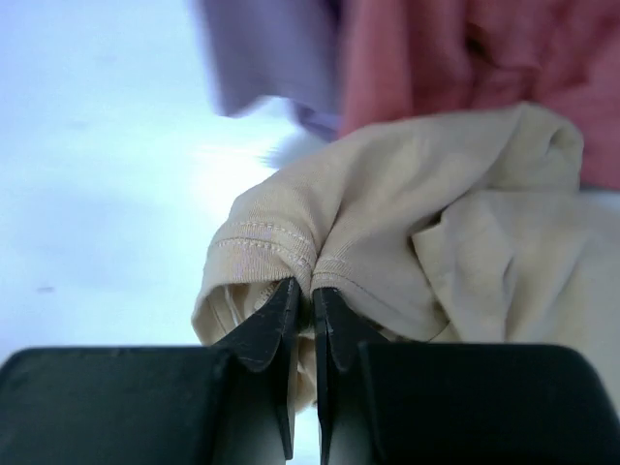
### Along the viewing direction, how far away is the spot at pixel (525,82), in mm?
304 millimetres

### How far is the spot at pixel (434,287) from where the picture was taken, in mm?
197 millimetres

### From this vantage point, how far off is the spot at pixel (157,44), in mm?
433 millimetres

### In this picture, how far from the camera is the spot at pixel (261,111), in mm?
386 millimetres

### Find the distance between the spot at pixel (418,80) and the camera. Answer in mm.
258 millimetres

